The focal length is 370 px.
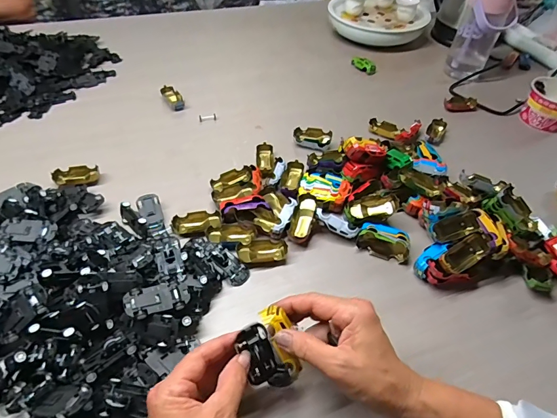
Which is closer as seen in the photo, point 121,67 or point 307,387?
point 307,387

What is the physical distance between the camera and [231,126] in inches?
26.14

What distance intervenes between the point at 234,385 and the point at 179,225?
0.844ft

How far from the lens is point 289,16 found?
0.989 metres

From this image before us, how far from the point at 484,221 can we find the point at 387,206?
0.119 meters

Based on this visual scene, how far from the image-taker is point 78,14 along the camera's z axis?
1897mm

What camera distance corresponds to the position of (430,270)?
44.0cm

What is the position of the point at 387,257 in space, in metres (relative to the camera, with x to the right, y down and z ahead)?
(0.142, 0.064, 0.477)

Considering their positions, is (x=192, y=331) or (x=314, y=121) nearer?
(x=192, y=331)

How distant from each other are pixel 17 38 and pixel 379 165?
74.1cm

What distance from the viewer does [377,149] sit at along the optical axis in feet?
1.759

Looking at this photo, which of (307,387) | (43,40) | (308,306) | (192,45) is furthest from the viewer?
(192,45)

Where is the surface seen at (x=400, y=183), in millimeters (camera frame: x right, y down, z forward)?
(180, -37, 542)

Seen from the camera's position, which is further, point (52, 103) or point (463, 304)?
point (52, 103)

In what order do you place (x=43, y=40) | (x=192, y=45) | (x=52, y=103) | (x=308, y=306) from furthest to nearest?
1. (x=192, y=45)
2. (x=43, y=40)
3. (x=52, y=103)
4. (x=308, y=306)

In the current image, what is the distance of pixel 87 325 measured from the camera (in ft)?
1.168

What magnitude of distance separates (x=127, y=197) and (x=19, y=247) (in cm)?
14.3

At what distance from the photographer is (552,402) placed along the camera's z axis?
394 mm

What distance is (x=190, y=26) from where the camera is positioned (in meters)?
0.939

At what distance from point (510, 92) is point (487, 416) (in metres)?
0.699

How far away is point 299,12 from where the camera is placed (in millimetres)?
1006

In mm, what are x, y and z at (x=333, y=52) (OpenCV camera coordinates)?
(130, -370, 866)

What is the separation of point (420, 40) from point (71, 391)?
99.1 cm
